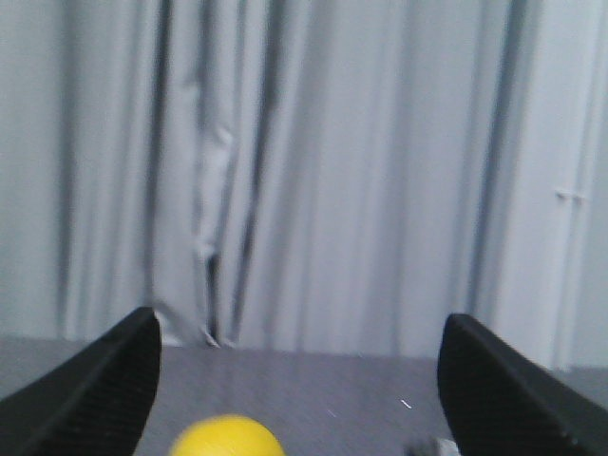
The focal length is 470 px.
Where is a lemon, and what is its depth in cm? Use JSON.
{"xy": [226, 434], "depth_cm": 31.9}
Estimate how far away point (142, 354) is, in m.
0.10
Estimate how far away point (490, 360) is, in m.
0.09
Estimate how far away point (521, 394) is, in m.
0.08
